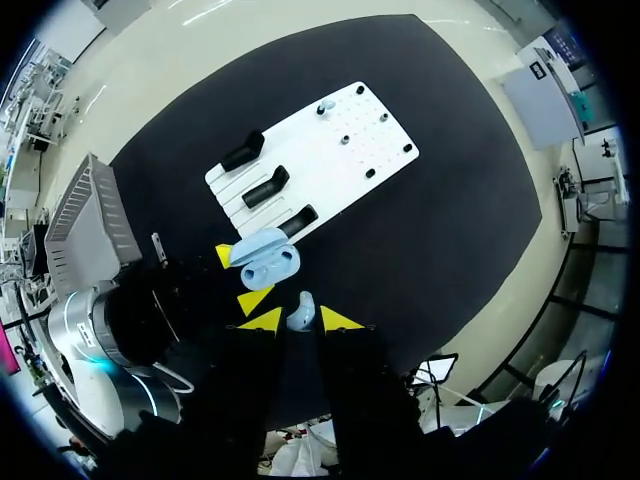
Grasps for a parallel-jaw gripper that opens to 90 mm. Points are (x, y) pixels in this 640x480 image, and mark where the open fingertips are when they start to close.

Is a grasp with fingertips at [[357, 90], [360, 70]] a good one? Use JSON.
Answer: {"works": false, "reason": "finger_hits_object"}

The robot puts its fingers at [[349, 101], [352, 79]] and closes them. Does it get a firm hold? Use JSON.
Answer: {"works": false, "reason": "slips"}

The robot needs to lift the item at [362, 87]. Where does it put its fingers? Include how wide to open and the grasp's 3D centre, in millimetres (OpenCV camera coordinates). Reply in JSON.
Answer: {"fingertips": [[359, 104], [361, 81]], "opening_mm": 53, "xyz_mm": [84, -229, 280]}

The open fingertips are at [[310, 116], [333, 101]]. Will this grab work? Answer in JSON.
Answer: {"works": true}

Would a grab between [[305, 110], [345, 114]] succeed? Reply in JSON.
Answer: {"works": true}

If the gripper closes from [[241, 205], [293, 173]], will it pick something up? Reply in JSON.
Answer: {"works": true}

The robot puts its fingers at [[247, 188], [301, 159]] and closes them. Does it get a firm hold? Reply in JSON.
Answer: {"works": false, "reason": "slips"}

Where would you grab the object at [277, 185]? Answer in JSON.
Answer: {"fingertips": [[260, 178], [277, 203]]}

